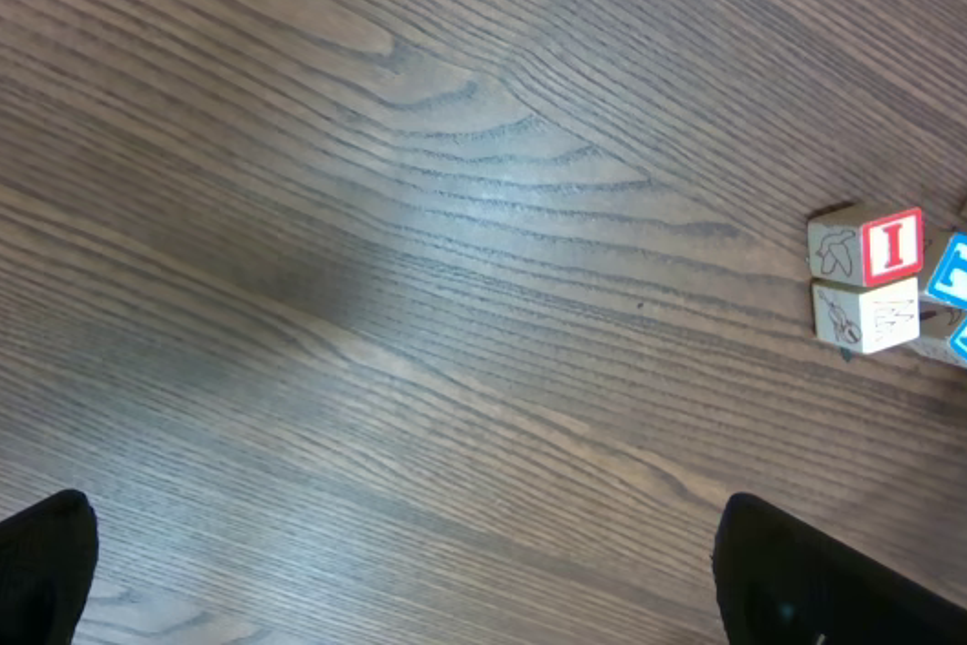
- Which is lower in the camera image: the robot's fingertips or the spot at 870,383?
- The robot's fingertips are lower in the camera image.
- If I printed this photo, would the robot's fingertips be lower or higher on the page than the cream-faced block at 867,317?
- In the photo, the robot's fingertips appear lower than the cream-faced block at 867,317.
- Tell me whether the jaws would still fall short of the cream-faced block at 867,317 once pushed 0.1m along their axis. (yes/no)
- Yes
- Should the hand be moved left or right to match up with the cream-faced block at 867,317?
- Right, no doubt.
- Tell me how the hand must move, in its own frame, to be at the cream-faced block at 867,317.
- The gripper should go 0.219m right, 0.048m down and 0.176m forward.
